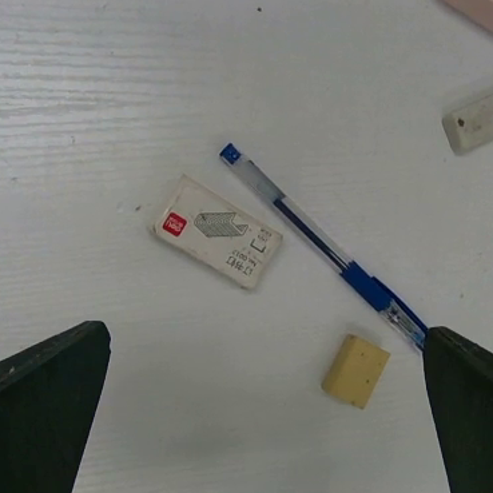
Am I right that the white labelled eraser located at (x=209, y=227) is wider than 1 centimetre? True or false?
Answer:
True
The white labelled eraser located at (x=209, y=227): how long?
Answer:
It measures roughly 5.2 centimetres.
the white labelled eraser located at (x=209, y=227) vs the grey-white eraser located at (x=478, y=123), which is further away
Answer:
I'd go with the grey-white eraser.
Any idea how wide the tan eraser located at (x=357, y=368) is?
Answer:
It's about 2.4 centimetres across.
